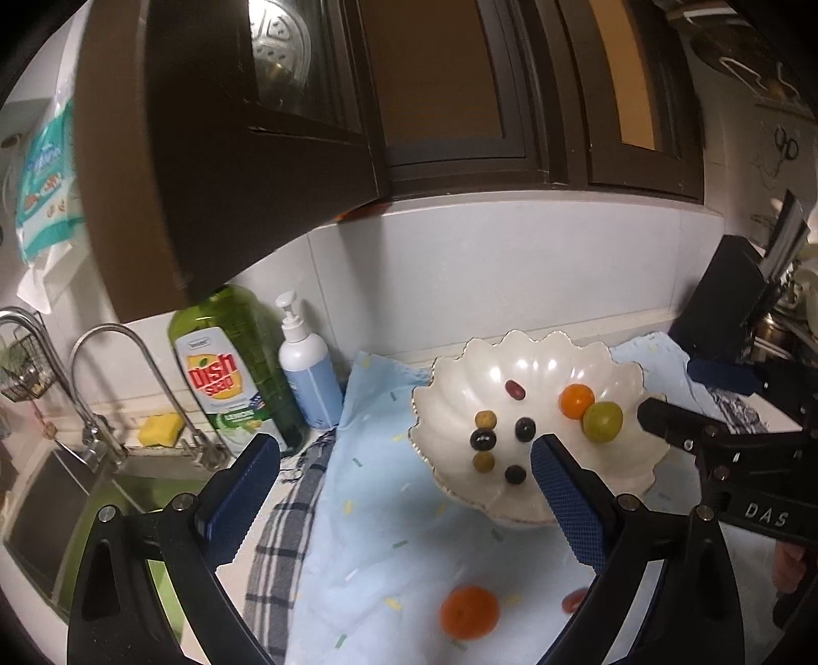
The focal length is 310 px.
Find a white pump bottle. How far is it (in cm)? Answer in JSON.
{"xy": [306, 377], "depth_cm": 34.2}
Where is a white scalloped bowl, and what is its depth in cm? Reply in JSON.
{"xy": [424, 409], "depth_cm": 33.2}
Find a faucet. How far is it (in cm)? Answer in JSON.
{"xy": [156, 368], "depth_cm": 29.8}
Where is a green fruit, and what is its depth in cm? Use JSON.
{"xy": [604, 421], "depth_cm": 27.8}
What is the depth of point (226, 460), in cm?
37.4
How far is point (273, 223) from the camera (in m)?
0.122
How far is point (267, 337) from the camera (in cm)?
32.9
